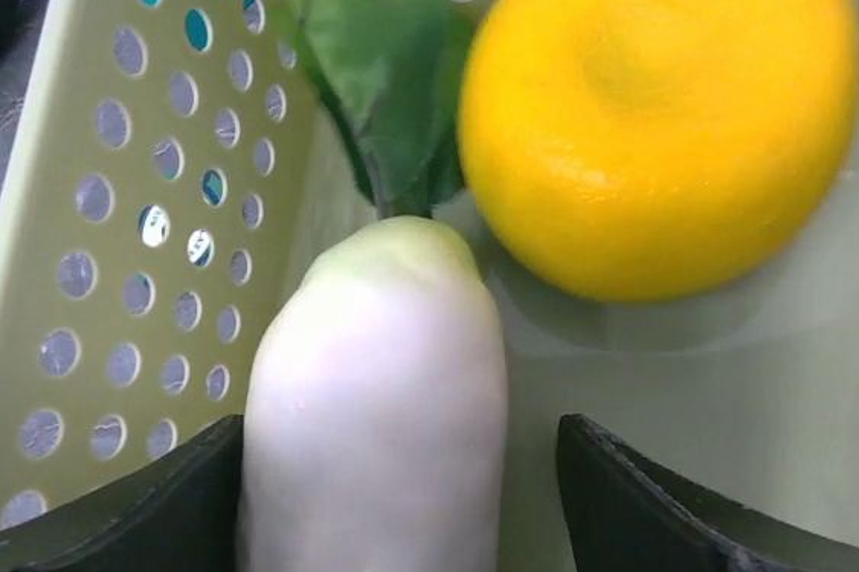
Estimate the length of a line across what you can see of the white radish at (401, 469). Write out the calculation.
True size ≈ 4.7 cm
Edge pixels: (244, 462), (501, 475)
Size in the image = sqrt((501 - 244)^2 + (475 - 462)^2) = 257 px
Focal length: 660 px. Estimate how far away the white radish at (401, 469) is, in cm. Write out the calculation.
Depth = focal length * true size / size in the image = 660 * 4.7 / 257 = 12.1 cm
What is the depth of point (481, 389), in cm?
11.7
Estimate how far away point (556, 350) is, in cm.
16.1
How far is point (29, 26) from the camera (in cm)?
23.9
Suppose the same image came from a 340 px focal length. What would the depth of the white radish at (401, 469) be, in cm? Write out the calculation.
Depth = focal length * true size / size in the image = 340 * 4.7 / 257 = 6.2 cm
